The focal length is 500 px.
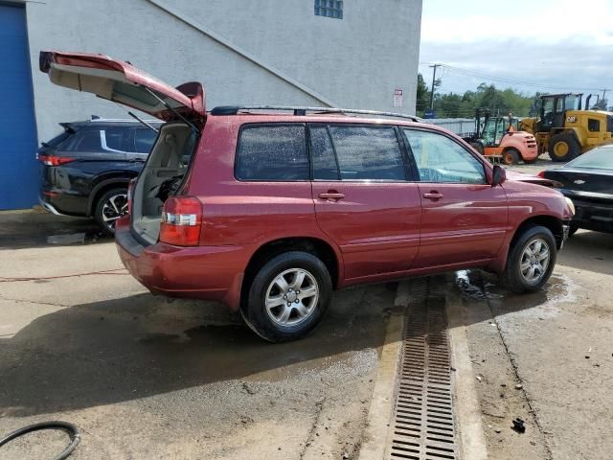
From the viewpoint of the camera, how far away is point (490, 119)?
2339 centimetres

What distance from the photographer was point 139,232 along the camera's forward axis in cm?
446

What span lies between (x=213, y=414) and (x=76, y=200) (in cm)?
540

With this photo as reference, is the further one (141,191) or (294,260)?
(141,191)

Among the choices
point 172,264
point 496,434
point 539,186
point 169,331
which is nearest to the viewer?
point 496,434

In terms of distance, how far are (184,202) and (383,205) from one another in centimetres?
167

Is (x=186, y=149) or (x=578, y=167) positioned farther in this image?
(x=578, y=167)

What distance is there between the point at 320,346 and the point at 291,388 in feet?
2.28

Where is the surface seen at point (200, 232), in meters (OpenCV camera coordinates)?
(-0.76, 0.02, 3.60)

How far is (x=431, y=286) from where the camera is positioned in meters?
5.75

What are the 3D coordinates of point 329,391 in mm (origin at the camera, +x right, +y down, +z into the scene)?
(155, 1114, 3486)

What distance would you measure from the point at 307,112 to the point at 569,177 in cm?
521

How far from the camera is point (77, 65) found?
346 centimetres

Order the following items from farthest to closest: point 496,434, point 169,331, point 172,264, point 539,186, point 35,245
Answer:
point 35,245 → point 539,186 → point 169,331 → point 172,264 → point 496,434

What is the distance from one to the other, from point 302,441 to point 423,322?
83.8 inches

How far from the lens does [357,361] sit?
3.91 meters

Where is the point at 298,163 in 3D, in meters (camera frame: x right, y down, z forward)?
(-0.07, -0.53, 4.04)

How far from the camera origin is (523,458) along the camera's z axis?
2.82 meters

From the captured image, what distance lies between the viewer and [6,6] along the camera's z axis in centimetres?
963

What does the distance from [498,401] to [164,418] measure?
2.19 meters

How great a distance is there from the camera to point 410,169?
14.9 feet

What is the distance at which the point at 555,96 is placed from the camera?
2247 cm

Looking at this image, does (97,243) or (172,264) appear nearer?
(172,264)
